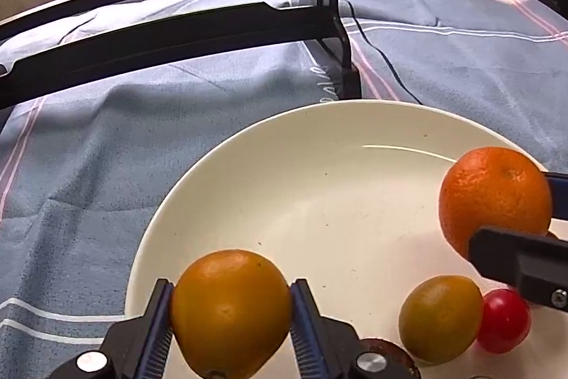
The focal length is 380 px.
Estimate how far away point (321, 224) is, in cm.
20.9
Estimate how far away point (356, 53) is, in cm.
34.6
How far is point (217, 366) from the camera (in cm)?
9.6
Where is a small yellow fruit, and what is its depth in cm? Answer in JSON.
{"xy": [440, 318], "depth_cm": 13.3}
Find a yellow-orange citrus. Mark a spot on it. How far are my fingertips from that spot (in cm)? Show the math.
Where the fingertips would meet: pixel (229, 296), depth ~ 13.1 cm
Yellow-orange citrus: pixel (230, 316), depth ~ 9.7 cm
Ahead = object depth - fingertip depth = 9.7 - 13.1 = -3.4 cm
Right of the fingertips ~ 0.0 cm
Down from the fingertips ~ -0.3 cm
Total distance = sqrt(ahead**2 + right**2 + down**2) = sqrt((-3.4)**2 + 0.0**2 + (-0.3)**2) = 3.4 cm
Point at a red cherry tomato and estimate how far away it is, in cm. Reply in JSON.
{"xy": [503, 320], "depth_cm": 13.1}
